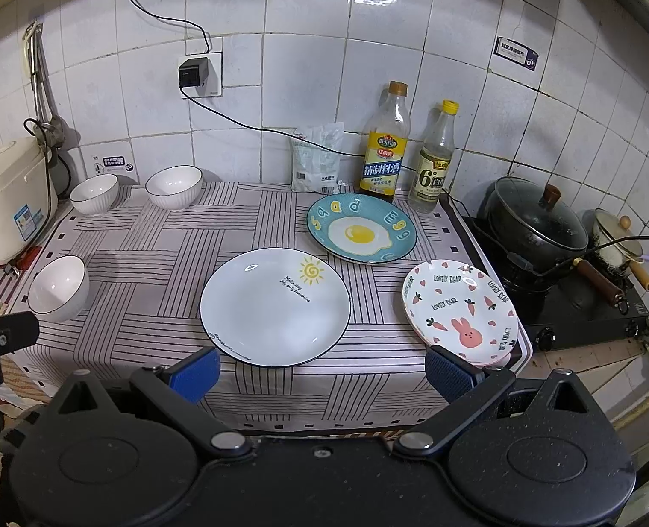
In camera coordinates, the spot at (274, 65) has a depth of 51.0 cm.
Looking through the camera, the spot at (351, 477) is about 4.7 cm away.
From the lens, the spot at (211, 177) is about 66.8 cm away.
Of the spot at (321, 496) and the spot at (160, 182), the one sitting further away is the spot at (160, 182).
